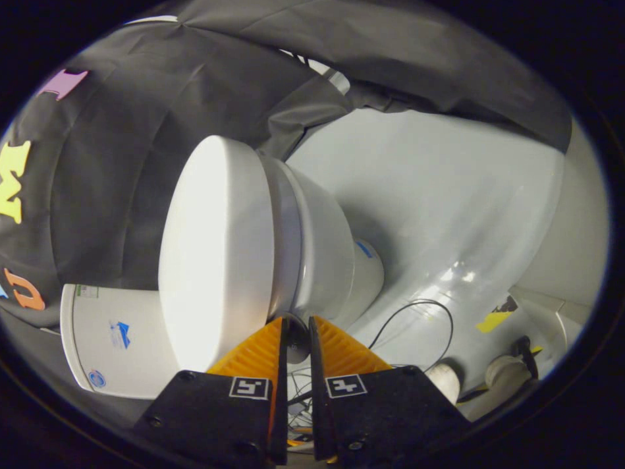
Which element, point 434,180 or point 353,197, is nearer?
point 434,180

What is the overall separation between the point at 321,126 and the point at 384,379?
3.102 ft

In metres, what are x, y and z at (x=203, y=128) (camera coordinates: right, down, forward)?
(-0.416, -0.479, 0.643)

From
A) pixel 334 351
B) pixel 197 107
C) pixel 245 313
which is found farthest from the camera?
pixel 197 107

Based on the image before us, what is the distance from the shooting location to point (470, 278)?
1.262 feet

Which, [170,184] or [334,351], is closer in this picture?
[334,351]

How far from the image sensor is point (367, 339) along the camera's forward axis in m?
0.513

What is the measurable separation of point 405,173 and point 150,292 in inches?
31.95

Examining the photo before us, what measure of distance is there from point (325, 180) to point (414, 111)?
0.440m

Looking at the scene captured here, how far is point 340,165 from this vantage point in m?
0.696

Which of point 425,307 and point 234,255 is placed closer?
point 234,255

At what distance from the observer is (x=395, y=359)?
44.5 cm

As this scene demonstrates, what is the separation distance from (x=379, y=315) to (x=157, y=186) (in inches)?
37.66

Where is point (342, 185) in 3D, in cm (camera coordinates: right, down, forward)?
(10.1, -18.4, 67.6)

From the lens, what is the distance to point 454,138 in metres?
0.435

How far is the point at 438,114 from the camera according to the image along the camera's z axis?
466 mm

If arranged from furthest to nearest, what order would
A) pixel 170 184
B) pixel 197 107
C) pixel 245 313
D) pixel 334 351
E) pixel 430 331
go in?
pixel 170 184 → pixel 197 107 → pixel 430 331 → pixel 245 313 → pixel 334 351

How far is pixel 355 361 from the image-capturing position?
91mm

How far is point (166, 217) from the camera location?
2.565 ft

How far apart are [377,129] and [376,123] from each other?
0.111 ft

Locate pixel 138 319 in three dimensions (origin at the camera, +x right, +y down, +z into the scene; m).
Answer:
(-0.423, 0.244, 0.344)

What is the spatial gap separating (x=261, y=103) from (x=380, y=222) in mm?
675

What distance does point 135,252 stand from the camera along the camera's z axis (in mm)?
731
